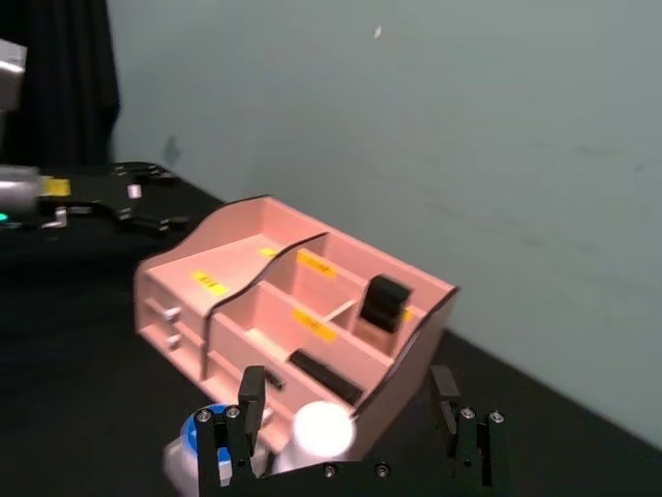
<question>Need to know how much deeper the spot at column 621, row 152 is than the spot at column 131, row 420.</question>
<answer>0.064 m.</answer>
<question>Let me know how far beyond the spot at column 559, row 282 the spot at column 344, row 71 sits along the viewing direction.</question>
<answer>0.111 m.</answer>
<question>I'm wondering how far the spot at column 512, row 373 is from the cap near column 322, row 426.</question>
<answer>0.392 m.</answer>
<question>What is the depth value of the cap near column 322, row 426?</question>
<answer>0.223 m.</answer>
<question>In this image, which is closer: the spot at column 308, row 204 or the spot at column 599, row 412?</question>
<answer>The spot at column 599, row 412.</answer>
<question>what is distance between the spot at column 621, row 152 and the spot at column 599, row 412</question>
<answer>0.317 m.</answer>
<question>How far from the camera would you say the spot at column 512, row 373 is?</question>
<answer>0.525 m.</answer>
